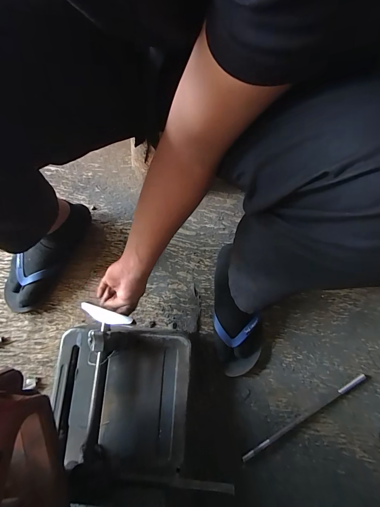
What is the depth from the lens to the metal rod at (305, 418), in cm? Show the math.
Edge pixels: (242, 459), (367, 375)
Actual size across the view ≈ 30.1 cm
Size in pixels = √((367 - 242)² + (459 - 375)²) = 151 px
Focal length ≈ 270 px
Depth = focal length × actual size / size in pixels = 270 × 30.1 / 151 = 53.8 cm
